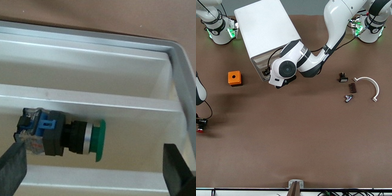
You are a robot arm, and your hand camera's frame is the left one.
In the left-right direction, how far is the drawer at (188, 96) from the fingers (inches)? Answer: 3.3 inches to the right
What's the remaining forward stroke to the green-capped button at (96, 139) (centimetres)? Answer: around 4.1 centimetres
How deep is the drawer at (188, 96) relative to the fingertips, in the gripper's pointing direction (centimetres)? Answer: around 5.2 centimetres
